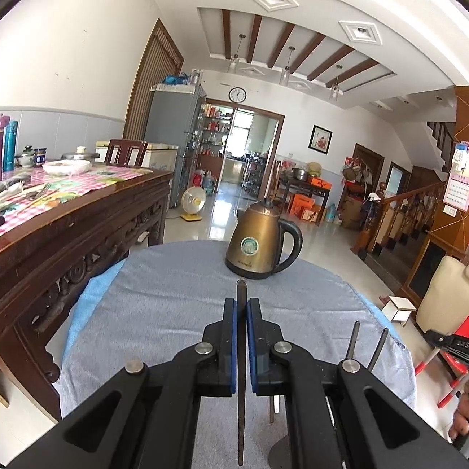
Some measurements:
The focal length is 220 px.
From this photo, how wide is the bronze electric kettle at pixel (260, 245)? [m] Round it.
0.21 m
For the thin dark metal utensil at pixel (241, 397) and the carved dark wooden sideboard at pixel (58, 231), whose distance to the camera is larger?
the carved dark wooden sideboard
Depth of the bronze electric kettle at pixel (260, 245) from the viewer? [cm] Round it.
63 cm
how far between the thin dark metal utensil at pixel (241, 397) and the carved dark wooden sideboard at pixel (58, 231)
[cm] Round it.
38 cm
